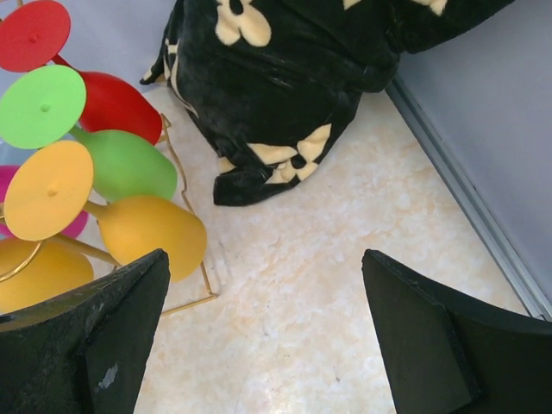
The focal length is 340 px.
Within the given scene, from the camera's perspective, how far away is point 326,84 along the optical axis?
442 millimetres

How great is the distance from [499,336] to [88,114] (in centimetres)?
40.0

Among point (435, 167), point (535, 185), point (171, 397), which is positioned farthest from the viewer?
point (435, 167)

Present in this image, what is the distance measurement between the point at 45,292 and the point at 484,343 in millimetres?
369

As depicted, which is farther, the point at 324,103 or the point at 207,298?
the point at 207,298

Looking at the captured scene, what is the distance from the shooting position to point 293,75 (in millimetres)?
424

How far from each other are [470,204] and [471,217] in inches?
0.86

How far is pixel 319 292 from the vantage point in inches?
20.24

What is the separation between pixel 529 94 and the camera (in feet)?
1.289

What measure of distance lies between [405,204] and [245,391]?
373mm

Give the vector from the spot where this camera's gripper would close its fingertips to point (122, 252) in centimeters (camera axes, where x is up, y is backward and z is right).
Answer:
(-1.7, -14.9, -13.2)

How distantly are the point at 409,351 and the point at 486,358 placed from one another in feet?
0.125

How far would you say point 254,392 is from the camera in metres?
0.480

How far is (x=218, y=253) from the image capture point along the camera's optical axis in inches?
21.81

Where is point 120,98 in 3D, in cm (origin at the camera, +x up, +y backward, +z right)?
(12.2, -37.0, -17.2)

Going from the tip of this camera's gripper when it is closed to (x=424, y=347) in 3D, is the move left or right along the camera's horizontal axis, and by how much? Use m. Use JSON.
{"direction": "right", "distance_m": 0.044}

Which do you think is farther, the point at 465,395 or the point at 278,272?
the point at 278,272

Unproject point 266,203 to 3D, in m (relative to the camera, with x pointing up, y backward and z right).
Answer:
(0.010, -0.572, -0.015)

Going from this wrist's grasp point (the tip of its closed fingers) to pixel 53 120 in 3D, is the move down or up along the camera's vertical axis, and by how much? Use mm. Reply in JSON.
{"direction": "up", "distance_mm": 88}

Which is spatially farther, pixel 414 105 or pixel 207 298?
pixel 414 105

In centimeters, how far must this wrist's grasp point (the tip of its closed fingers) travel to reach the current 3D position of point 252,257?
40.1

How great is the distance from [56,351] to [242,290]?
0.469 metres

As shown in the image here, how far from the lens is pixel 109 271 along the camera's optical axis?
56.5cm

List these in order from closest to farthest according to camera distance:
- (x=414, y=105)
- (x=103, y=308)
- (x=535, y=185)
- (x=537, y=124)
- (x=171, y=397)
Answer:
(x=103, y=308), (x=537, y=124), (x=535, y=185), (x=171, y=397), (x=414, y=105)

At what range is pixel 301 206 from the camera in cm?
56.3

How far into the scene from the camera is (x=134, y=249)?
298 millimetres

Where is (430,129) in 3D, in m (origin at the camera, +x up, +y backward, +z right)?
(0.139, -0.582, 0.268)
